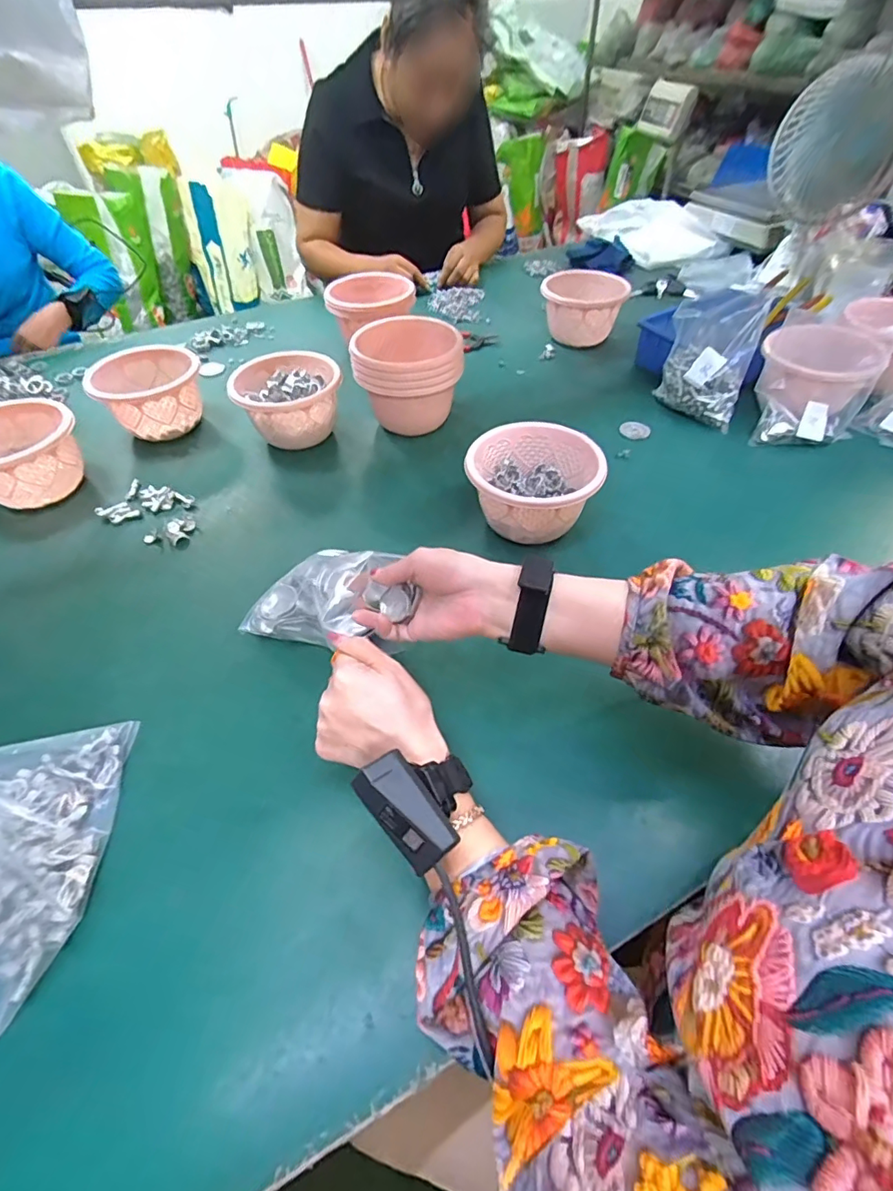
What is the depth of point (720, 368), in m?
0.700
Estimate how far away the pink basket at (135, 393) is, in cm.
76.1
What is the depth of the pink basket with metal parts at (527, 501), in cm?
59.8
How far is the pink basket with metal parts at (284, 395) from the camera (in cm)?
74.8
